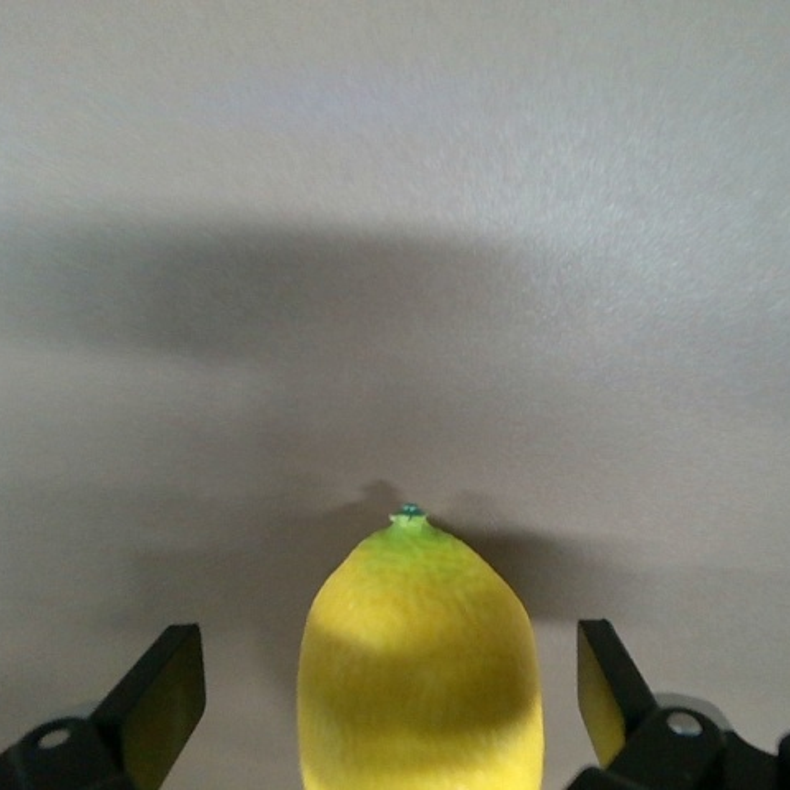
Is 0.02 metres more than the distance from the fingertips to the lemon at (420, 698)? No.
